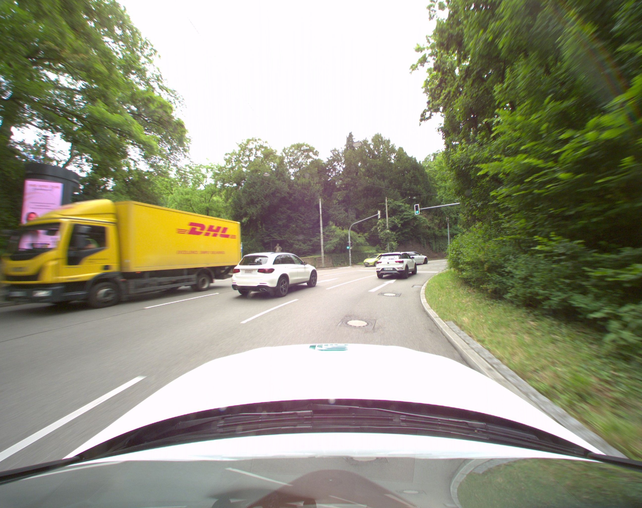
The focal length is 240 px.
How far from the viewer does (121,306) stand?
284 inches

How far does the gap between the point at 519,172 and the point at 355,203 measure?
3680 cm

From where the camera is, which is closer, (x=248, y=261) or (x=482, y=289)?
(x=482, y=289)

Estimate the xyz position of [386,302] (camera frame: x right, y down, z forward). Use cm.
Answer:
(192, 156, 756)

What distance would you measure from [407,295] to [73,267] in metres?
10.2

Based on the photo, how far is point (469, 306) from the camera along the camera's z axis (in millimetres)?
5567

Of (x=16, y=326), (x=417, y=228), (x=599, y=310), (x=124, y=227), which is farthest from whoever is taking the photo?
(x=417, y=228)

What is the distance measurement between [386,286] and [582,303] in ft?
25.6

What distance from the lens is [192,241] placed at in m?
9.77

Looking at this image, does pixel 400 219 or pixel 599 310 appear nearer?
pixel 599 310

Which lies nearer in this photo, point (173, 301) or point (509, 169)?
point (509, 169)

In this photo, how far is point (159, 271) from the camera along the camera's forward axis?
8.46 metres

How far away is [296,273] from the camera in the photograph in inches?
390

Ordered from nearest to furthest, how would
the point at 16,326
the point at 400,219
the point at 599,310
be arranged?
1. the point at 599,310
2. the point at 16,326
3. the point at 400,219

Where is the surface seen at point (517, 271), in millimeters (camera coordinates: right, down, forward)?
(3697, 361, 4621)

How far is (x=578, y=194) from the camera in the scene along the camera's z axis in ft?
11.4

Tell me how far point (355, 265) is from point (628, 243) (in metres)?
28.5

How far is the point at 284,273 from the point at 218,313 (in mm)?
3099

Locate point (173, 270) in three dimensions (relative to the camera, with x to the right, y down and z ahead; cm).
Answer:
(-621, 74, 983)

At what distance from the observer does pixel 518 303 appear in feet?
16.7

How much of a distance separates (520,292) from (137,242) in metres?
10.8

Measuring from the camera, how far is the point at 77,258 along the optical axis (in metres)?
6.51

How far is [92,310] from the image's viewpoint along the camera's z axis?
6.67 metres
